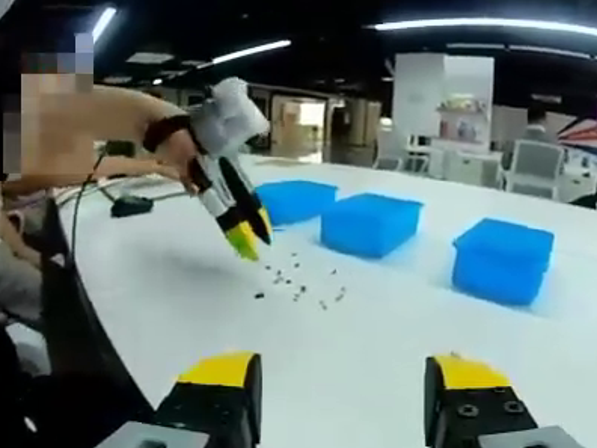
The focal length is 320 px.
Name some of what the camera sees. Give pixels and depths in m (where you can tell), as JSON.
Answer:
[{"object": "dark cable", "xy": [133, 205]}, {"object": "bins", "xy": [370, 222], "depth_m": 0.434}, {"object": "resistors", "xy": [302, 288], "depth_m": 0.356}]

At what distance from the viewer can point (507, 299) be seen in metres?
0.300

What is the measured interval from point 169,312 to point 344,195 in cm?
61.6

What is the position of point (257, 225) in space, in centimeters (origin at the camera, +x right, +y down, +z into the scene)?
(-5.3, 0.2, 40.1)

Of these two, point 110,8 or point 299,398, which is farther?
point 110,8

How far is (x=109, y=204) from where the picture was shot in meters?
0.697

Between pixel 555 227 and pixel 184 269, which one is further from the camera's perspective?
pixel 555 227

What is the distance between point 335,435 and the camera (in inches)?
6.64

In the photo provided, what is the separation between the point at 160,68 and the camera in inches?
183.29

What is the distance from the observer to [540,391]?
0.554 feet

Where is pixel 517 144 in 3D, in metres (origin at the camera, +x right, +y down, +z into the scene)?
(1.765, -0.643, 2.079)

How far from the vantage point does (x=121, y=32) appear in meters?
3.679

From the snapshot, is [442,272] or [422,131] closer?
[442,272]

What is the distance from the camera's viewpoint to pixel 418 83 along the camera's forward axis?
4199 millimetres

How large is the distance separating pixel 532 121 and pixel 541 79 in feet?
7.923

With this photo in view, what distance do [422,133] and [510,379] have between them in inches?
186.26

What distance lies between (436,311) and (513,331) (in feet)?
0.282

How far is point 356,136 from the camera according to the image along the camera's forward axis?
455.4 centimetres
